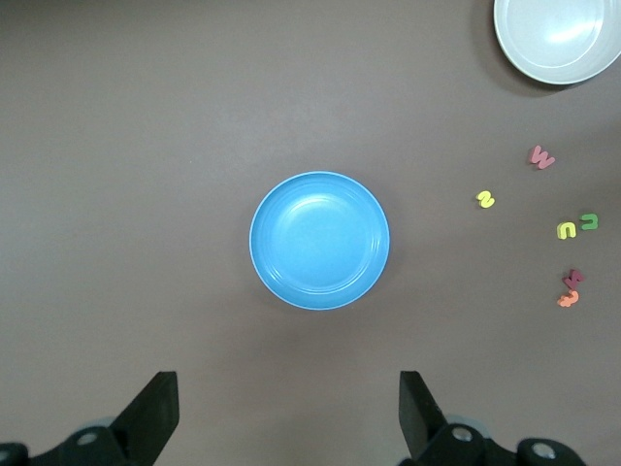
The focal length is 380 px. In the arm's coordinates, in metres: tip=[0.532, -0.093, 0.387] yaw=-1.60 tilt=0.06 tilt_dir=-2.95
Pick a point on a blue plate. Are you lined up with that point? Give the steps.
Blue plate: at (320, 237)
Going straight down, the gripper lands at: (303, 240)
Gap right in the picture ≈ 0.026 m
Gap up in the picture ≈ 0.004 m
Picture right, in the arm's axes = (cos(yaw), sin(yaw)) = (cos(-1.60), sin(-1.60)) = (-0.029, -1.000)
Picture up, in the arm's axes = (-sin(yaw), cos(yaw)) = (1.000, -0.029)
Move = gap right × picture right + gap up × picture up = 0.026 × (-0.029, -1.000) + 0.004 × (1.000, -0.029) = (0.003, -0.026) m
Target = tip + move = (0.532, -0.093) + (0.003, -0.026) = (0.535, -0.119) m
Distance to move = √(0.003² + (-0.026)²) = 0.026 m
Lined up (within 0.02 m)? 0.026 ≥ 0.02, so no
